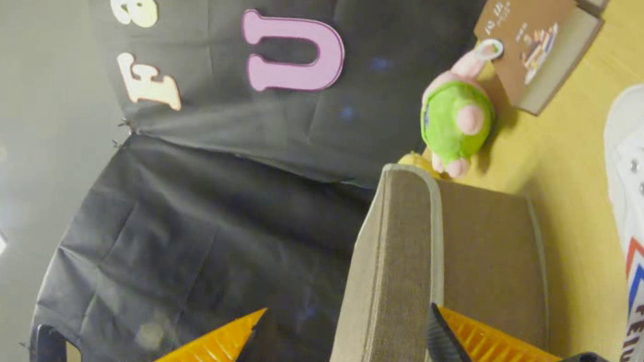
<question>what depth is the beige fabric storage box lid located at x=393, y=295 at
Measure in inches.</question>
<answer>I'd say 7.1 inches.</answer>
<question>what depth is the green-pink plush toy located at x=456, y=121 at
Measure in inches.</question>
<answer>I'd say 14.5 inches.</answer>
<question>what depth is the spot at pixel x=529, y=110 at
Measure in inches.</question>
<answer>I'd say 11.3 inches.</answer>
